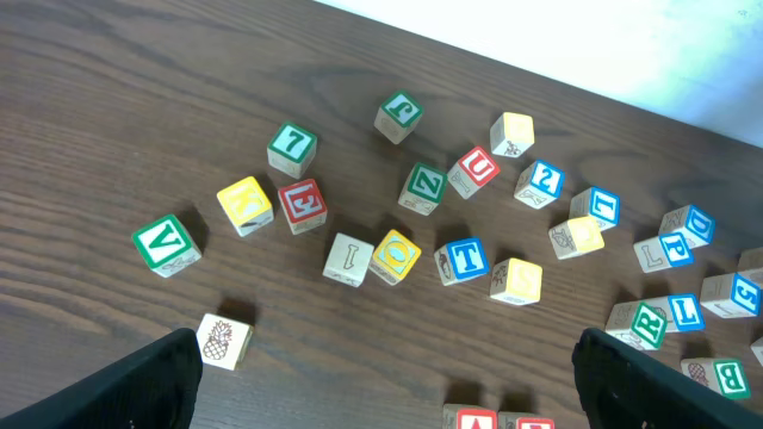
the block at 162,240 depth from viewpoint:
26.4 cm.
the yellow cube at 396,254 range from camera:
29.7 cm.
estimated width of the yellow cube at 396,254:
3.0 cm.
